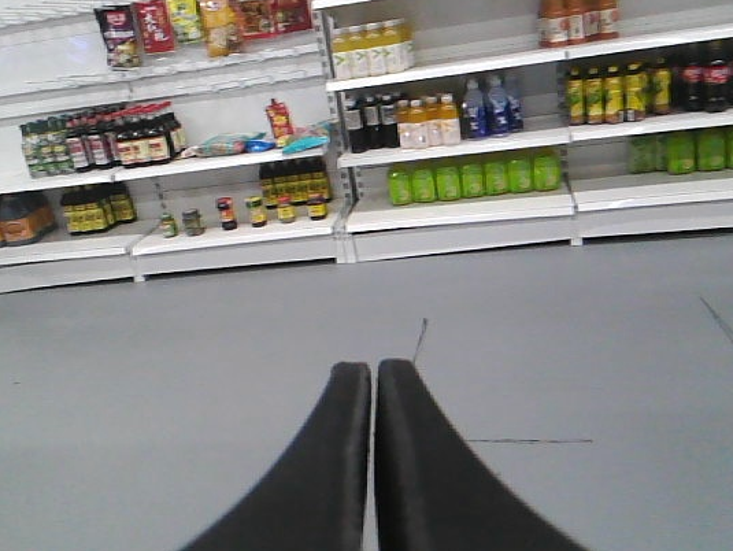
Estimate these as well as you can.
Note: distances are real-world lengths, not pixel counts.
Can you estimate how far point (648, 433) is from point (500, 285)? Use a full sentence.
The distance separating point (500, 285) and point (648, 433) is roughly 0.88 metres.
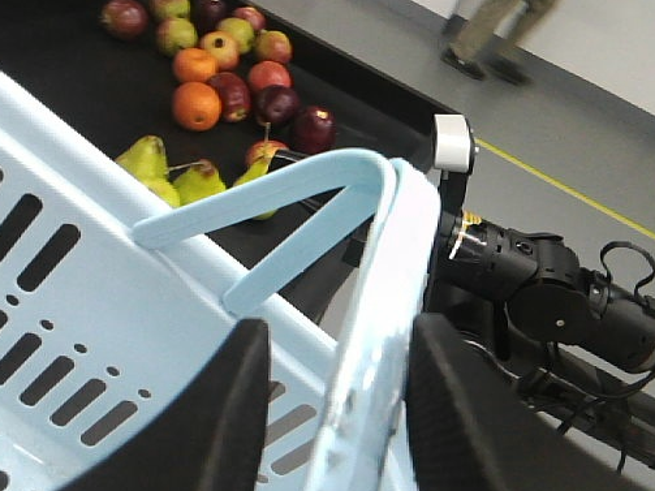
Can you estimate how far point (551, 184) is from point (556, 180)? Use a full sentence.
The distance separating point (556, 180) and point (551, 184) is roughly 0.08 metres.
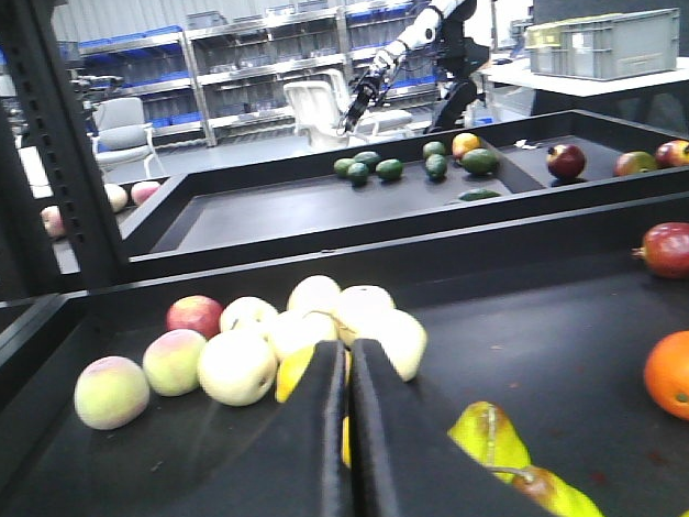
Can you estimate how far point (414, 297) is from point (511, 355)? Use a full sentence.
The distance separating point (511, 355) and point (414, 297) is roughly 0.20 metres.
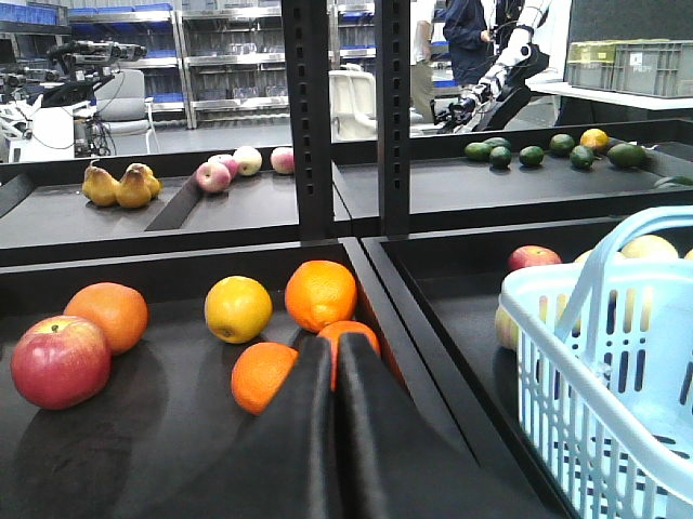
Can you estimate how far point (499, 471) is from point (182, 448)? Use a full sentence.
The distance separating point (182, 448) and point (499, 471) is roughly 0.30 metres.
